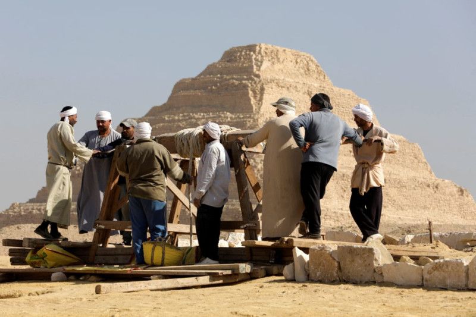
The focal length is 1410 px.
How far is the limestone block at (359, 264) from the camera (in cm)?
1119.8
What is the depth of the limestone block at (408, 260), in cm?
1228.5
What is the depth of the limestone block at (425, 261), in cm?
1217.0
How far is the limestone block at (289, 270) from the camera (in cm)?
1185.9
